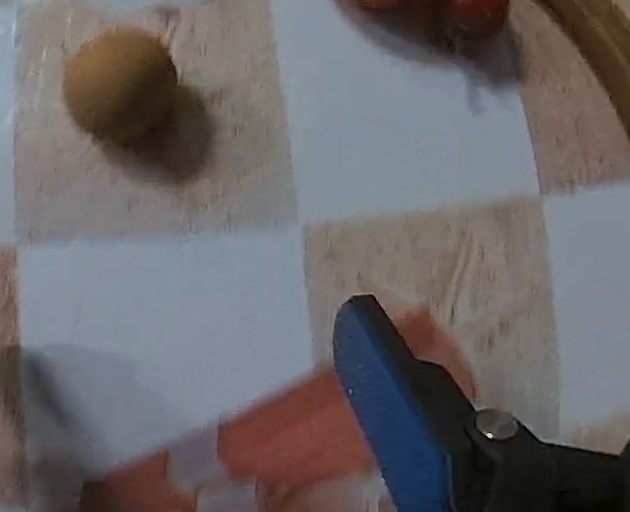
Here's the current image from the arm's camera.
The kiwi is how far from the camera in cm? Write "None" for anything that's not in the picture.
About 11 centimeters.
